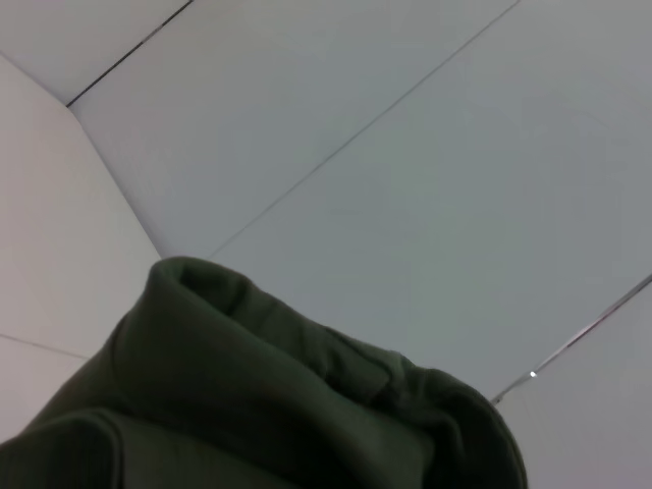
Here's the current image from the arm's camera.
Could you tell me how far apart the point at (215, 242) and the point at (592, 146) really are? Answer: Roughly 0.492 m.
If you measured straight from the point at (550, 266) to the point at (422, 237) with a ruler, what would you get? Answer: Roughly 0.149 m.
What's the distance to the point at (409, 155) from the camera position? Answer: Roughly 0.800 m.
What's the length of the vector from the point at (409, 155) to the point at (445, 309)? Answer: Roughly 0.208 m.
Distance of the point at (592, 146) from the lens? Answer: Roughly 0.728 m.
